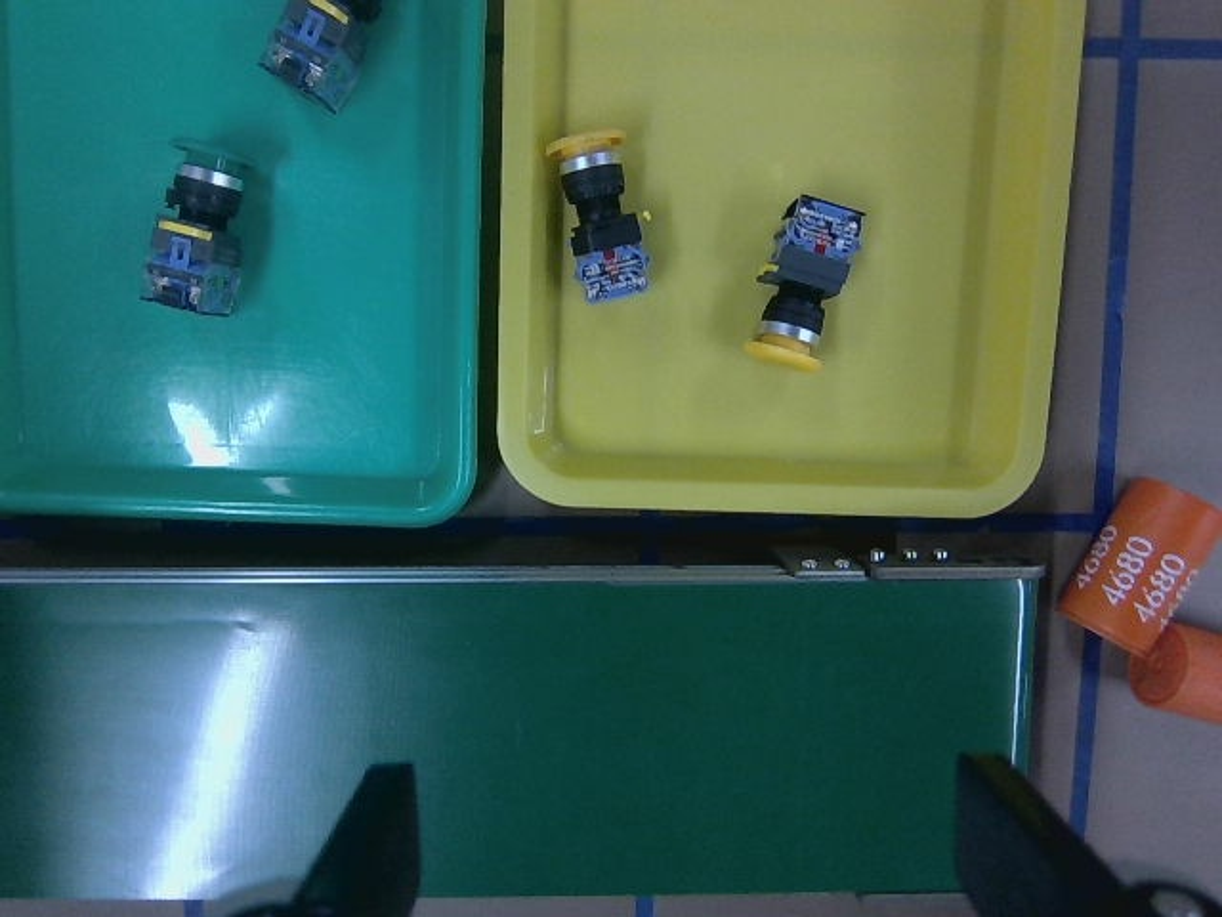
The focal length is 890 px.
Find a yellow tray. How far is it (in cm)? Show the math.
Location: (919, 113)
Edges: (503, 248), (1060, 259)
Apparent size = √((1060 − 503)² + (259 − 248)²) = 557 px
Real size ≈ 26.1 cm
Depth = focal length × real size ÷ apparent size = 890 × 26.1 ÷ 557 = 41.7 cm
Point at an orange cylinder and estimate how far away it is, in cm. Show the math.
Location: (1135, 574)
Edges: (1098, 633), (1185, 494)
Apparent size = √((1185 − 1098)² + (633 − 494)²) = 164 px
Real size ≈ 7.9 cm
Depth = focal length × real size ÷ apparent size = 890 × 7.9 ÷ 164 = 42.9 cm
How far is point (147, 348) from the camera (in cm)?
44.1
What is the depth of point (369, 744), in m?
0.402
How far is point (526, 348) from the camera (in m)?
0.419
